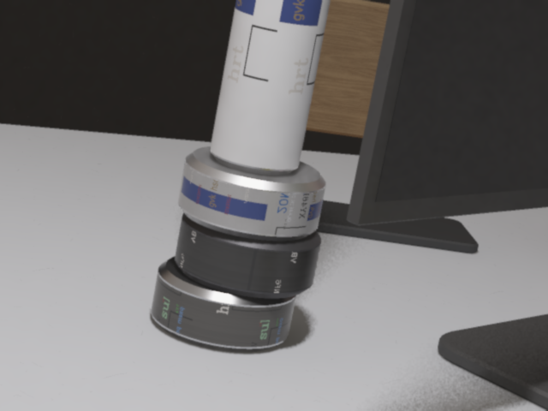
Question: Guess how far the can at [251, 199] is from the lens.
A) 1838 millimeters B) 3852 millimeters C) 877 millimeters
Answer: C)

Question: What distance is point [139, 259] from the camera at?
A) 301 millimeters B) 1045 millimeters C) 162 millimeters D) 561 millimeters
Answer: B)

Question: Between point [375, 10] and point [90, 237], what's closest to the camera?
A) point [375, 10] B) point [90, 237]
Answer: B)

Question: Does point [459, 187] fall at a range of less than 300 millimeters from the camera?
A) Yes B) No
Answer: B)

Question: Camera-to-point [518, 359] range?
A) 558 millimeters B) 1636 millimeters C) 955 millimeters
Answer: C)

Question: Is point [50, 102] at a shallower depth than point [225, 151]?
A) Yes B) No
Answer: B)

